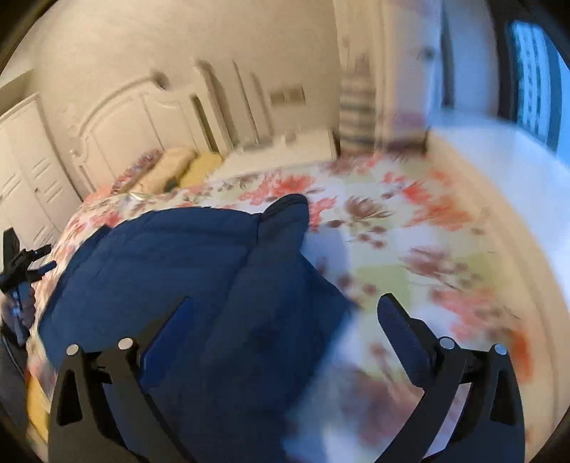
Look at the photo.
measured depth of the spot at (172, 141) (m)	1.080
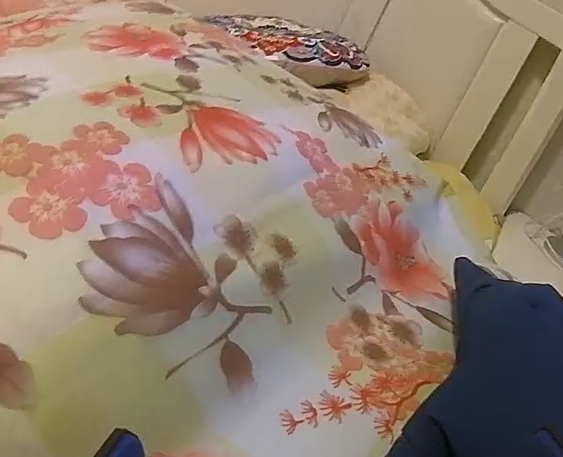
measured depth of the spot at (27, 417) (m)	0.115
